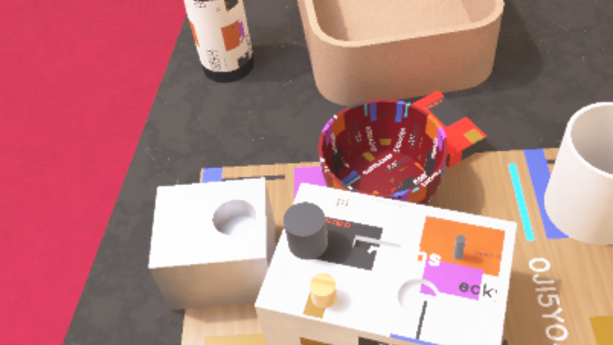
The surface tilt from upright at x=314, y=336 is 0 deg.
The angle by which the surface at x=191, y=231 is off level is 0 deg.
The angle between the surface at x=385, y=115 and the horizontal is 85 deg.
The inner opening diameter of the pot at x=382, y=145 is 97 mm.
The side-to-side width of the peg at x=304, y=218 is 28 mm.
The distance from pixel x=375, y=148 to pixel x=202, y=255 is 200 mm.
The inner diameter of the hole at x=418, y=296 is 27 mm.
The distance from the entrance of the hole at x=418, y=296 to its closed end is 6 mm.
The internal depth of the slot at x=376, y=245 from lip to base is 5 mm.
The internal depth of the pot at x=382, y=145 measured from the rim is 52 mm.
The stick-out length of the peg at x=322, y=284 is 17 mm.
